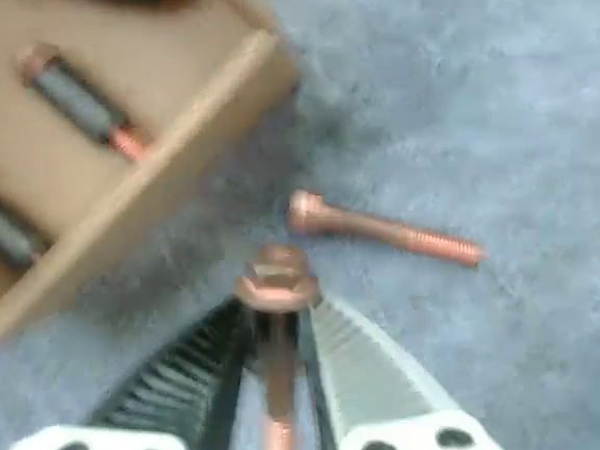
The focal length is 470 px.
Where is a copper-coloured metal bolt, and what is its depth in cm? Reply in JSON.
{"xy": [313, 216], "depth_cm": 19.1}
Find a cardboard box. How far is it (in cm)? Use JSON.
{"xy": [198, 68], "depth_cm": 20.3}
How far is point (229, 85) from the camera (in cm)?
14.7
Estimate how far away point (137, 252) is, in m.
0.21
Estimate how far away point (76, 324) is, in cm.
22.3
